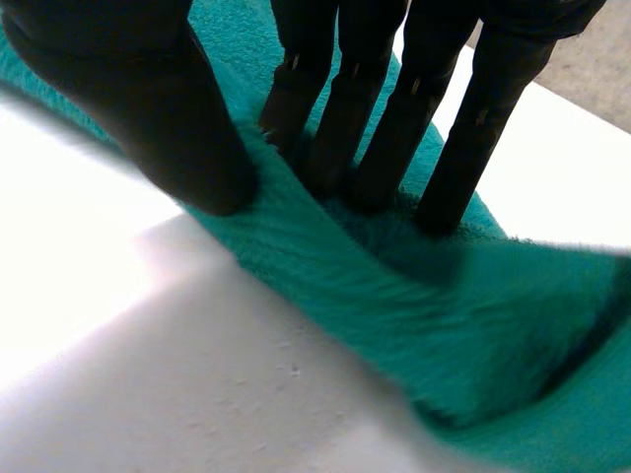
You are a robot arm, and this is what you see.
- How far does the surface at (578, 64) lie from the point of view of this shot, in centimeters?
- Approximately 48.9 cm
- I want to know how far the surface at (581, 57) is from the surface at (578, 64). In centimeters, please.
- Approximately 0.8 cm
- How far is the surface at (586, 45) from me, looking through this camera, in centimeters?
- Approximately 47.8 cm
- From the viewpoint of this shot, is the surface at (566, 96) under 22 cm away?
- No
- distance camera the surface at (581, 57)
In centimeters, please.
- Approximately 48.5 cm
